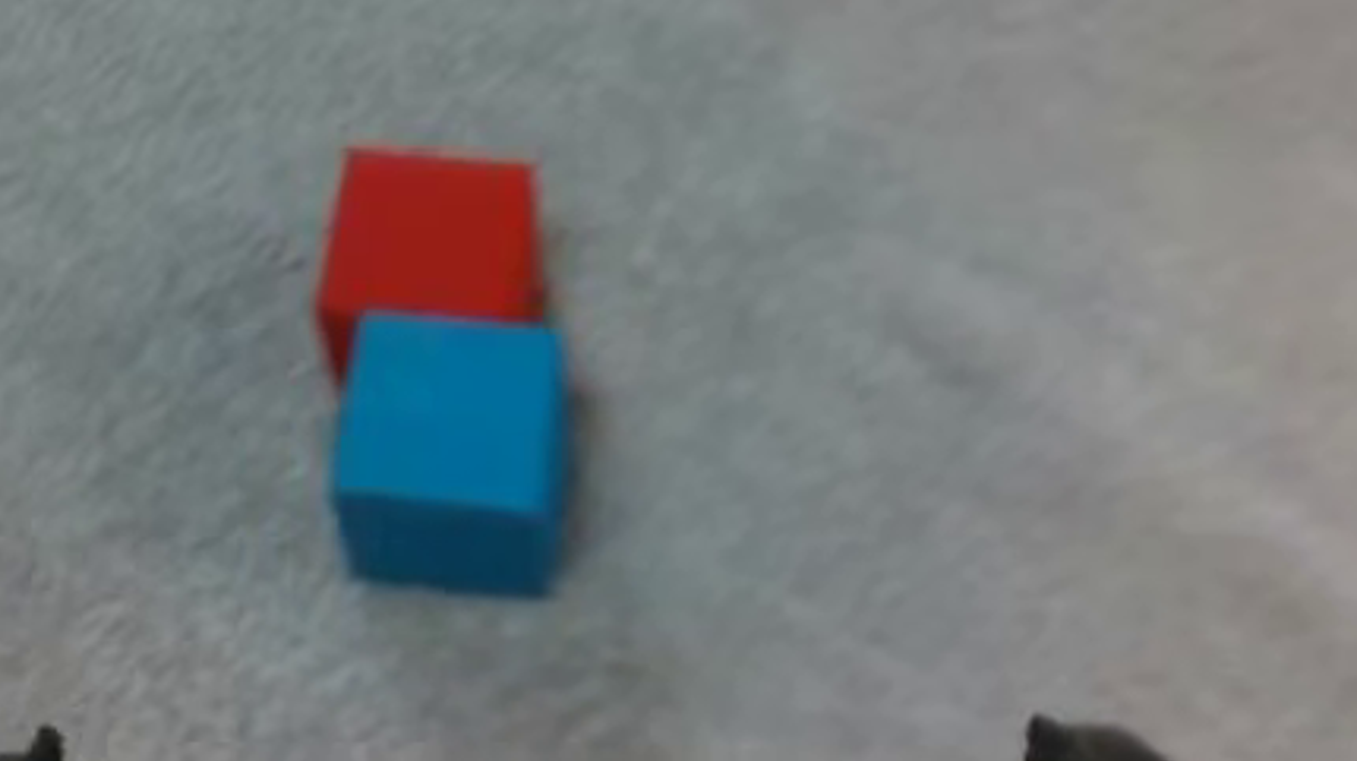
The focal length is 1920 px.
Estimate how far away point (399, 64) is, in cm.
44.1
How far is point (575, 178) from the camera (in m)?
0.422
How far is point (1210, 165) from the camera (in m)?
0.411
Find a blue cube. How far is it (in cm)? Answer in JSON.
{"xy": [449, 449], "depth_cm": 33.7}
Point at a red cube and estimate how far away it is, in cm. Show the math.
Pixel: (430, 238)
Edge pixels: (322, 266), (542, 247)
Apparent size = sqrt((542 - 322)^2 + (266 - 247)^2) = 221 px
Actual size ≈ 4.1 cm
Distance = focal length * actual size / apparent size = 1920 * 4.1 / 221 = 35.6 cm
